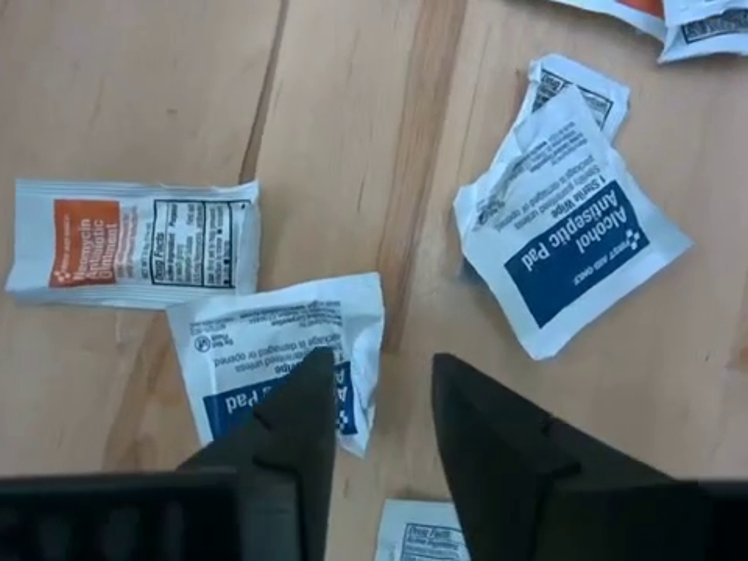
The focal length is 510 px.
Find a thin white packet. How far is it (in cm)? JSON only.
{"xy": [574, 239], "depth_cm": 12.6}
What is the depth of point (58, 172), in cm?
12.2
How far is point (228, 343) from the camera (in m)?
0.12
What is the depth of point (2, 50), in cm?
12.0
